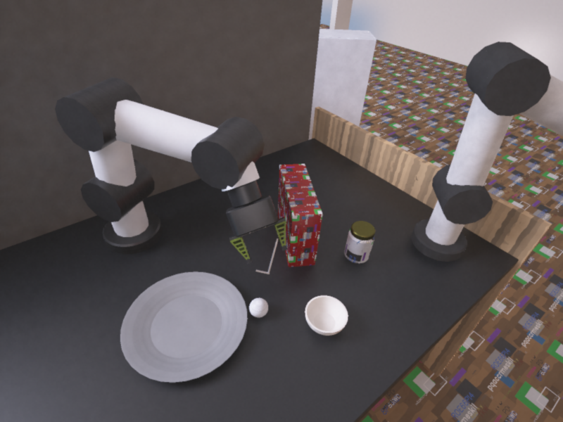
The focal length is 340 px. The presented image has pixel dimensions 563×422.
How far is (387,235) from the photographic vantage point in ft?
3.072

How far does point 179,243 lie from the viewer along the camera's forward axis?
885mm

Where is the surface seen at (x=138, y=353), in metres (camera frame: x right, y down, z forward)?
(-0.270, 0.269, 0.640)

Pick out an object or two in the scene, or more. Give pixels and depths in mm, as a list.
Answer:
- box (299, 214): 732 mm
- bowl (326, 315): 731 mm
- ball (258, 307): 702 mm
- jar (359, 242): 804 mm

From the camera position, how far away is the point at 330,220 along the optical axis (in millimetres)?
977

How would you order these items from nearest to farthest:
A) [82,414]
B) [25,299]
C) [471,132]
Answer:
[82,414] → [471,132] → [25,299]

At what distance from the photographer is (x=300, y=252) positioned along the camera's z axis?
2.645 feet

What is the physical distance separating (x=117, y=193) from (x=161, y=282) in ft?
0.719

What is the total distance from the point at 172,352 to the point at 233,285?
0.182m

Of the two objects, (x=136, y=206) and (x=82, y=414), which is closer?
(x=82, y=414)

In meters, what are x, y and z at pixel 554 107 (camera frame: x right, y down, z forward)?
(0.500, -0.189, 0.621)

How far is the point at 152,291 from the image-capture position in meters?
0.744

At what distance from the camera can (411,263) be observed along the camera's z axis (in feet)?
2.828

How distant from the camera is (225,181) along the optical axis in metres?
0.673

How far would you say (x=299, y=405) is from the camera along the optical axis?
59.5 cm

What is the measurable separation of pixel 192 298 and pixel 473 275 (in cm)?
68.0

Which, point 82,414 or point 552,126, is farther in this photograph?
point 552,126

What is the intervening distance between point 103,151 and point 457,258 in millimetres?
868
